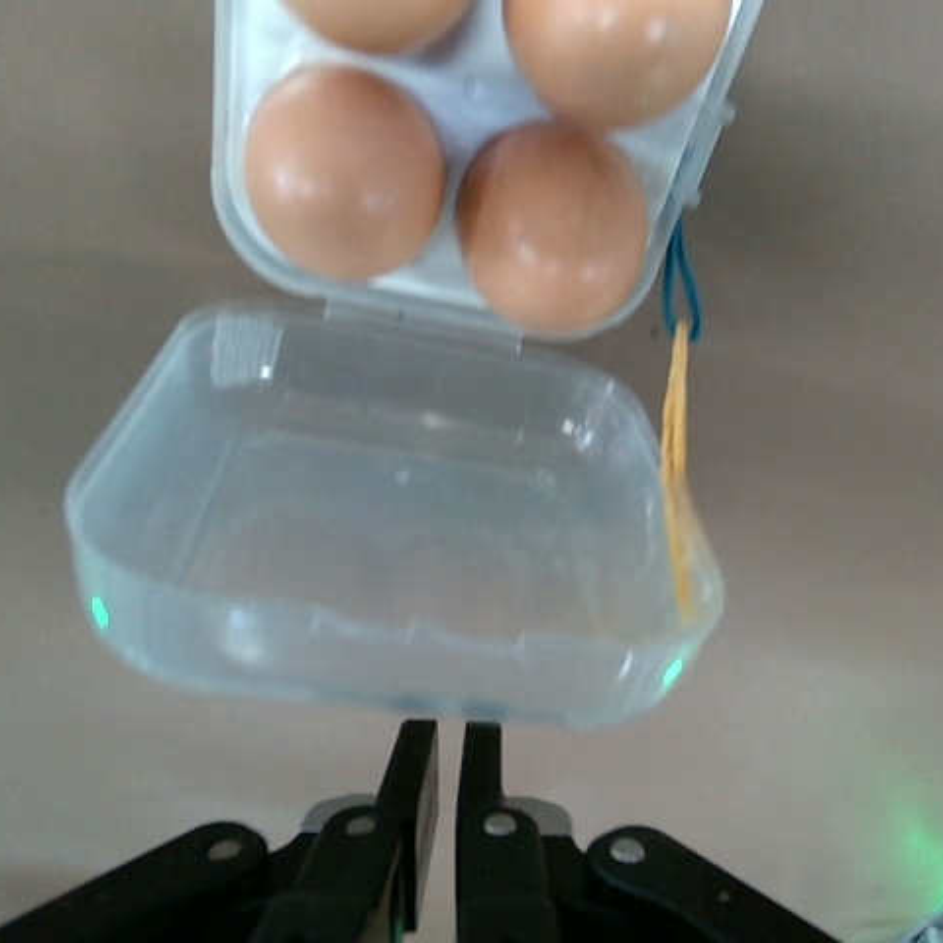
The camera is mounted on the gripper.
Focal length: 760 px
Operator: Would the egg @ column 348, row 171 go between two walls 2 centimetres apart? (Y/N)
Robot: N
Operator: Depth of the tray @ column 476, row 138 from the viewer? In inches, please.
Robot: Approximately 6.3 inches
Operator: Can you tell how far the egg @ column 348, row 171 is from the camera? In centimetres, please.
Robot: Approximately 14.9 centimetres
